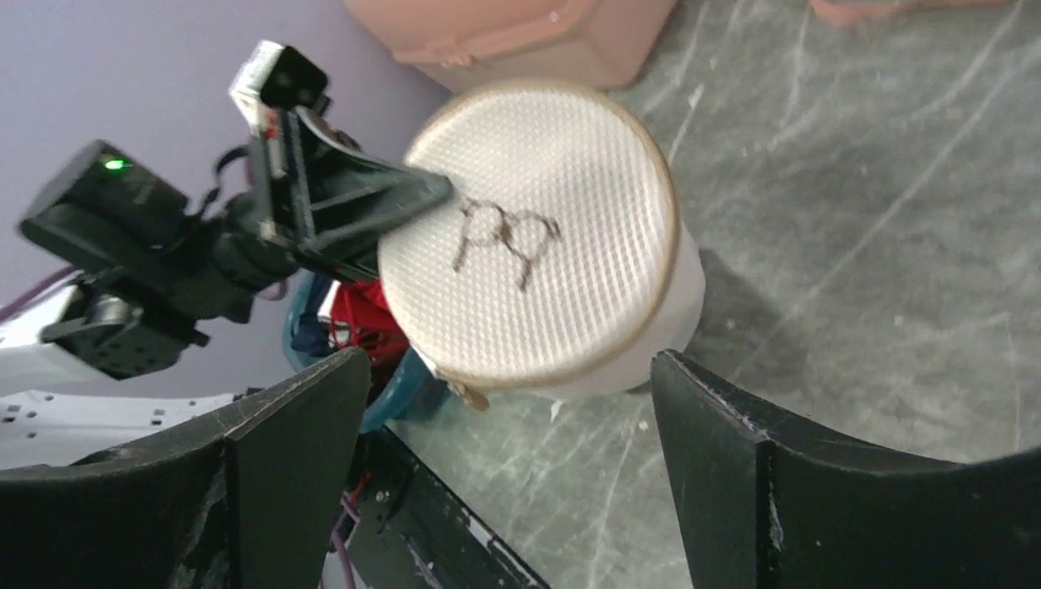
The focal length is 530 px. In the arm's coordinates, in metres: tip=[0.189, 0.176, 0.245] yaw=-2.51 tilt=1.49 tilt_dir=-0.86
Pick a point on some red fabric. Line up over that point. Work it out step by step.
Red fabric: at (359, 312)
Going straight down, the gripper lands at: (812, 499)
Error right in the image ≈ -0.334 m
Error up in the image ≈ 0.209 m
Image right, in the arm's axes = (cos(yaw), sin(yaw)) = (cos(-2.51), sin(-2.51)) = (-0.807, -0.590)
Image up, in the arm's axes = (-sin(yaw), cos(yaw)) = (0.590, -0.807)
Move = error right * image right + error up * image up = -0.334 * (-0.807, -0.590) + 0.209 * (0.590, -0.807) = (0.393, 0.028) m
New position = tip + move = (0.189, 0.176) + (0.393, 0.028) = (0.582, 0.204) m
Length of the move = sqrt(0.393^2 + 0.028^2) = 0.394 m
Lined up already (within 0.02 m)? 0.394 >= 0.02, so no
